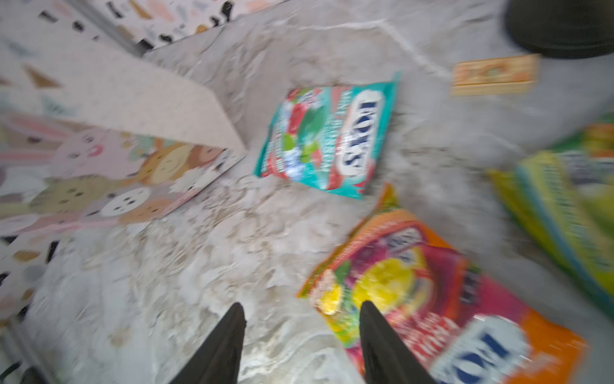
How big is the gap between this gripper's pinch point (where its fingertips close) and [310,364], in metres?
0.15

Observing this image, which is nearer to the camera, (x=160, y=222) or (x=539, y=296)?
(x=539, y=296)

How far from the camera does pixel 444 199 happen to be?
0.656 feet

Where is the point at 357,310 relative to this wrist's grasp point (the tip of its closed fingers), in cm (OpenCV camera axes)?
(4.6, 4.1, 8.0)

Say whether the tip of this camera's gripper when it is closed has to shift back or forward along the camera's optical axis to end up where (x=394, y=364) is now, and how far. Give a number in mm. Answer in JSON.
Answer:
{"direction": "back", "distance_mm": 33}

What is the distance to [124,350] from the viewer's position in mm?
317

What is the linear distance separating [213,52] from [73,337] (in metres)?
0.58

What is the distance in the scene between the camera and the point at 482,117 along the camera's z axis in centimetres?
20.7

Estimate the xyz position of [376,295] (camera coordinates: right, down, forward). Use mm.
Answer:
(59, 77, 170)

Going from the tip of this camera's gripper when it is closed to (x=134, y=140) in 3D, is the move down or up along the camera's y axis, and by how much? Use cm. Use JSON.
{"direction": "up", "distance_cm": 8.9}

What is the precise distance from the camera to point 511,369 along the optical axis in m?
0.14

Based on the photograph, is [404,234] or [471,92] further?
[471,92]

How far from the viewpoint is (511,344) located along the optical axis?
14.1cm

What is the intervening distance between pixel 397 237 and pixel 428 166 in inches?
3.34

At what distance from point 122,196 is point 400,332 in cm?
27.6

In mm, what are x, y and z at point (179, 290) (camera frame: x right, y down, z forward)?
(-174, 132, 306)

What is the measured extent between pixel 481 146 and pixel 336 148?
134 mm

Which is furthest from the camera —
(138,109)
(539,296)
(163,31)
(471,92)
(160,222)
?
(163,31)

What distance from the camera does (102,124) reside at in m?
0.15

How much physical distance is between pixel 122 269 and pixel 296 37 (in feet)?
1.59

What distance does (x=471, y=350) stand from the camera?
0.482ft

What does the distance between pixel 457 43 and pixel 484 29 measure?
26 mm

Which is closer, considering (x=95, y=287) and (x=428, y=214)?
(x=428, y=214)

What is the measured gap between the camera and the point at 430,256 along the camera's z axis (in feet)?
0.54

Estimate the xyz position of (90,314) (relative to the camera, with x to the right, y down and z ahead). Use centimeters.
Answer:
(-37.3, 20.4, 37.8)

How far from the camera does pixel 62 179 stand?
0.16 meters

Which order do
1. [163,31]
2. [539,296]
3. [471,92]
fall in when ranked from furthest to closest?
[163,31] → [471,92] → [539,296]
